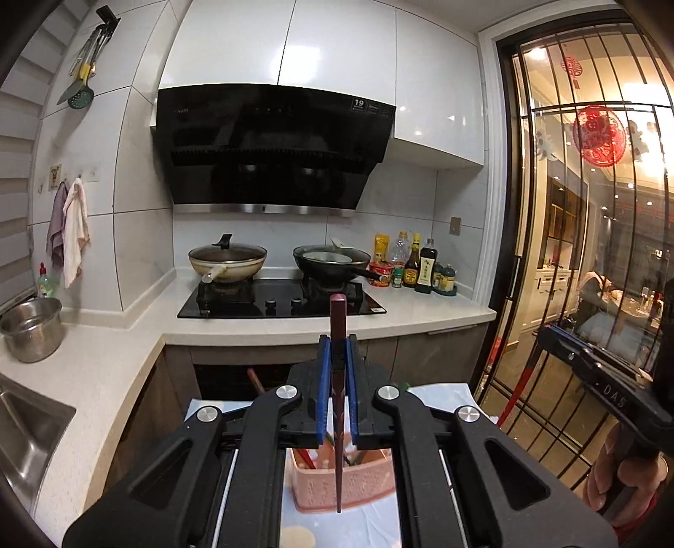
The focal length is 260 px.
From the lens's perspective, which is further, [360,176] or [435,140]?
[360,176]

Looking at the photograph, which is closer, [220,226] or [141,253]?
[141,253]

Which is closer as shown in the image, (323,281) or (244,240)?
(323,281)

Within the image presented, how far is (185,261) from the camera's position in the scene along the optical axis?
3.750 ft

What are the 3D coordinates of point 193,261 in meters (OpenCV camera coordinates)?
(-0.525, -0.044, 0.841)

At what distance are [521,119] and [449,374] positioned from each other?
49.97 inches

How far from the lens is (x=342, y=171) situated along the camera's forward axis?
1078mm

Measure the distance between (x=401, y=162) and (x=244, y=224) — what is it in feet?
2.97

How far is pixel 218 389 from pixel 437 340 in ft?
2.74

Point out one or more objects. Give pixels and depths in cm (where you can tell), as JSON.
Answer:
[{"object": "dark maroon chopstick", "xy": [338, 321]}, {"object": "white counter", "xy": [404, 312], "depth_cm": 97.6}, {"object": "pink basket", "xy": [362, 485], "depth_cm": 27.6}, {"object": "black stove", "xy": [278, 302], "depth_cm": 97.2}, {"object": "black hood", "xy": [269, 148], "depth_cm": 83.9}]

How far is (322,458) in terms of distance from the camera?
0.31 m

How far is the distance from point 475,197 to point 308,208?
830 mm

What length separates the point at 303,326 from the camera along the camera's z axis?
0.81 m

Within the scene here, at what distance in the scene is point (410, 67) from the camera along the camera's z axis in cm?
81.2

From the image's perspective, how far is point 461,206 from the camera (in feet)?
4.03

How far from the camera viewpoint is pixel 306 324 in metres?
0.82

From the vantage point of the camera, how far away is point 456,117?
93.1 cm

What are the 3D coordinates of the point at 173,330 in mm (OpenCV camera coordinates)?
(-499, 172, 662)
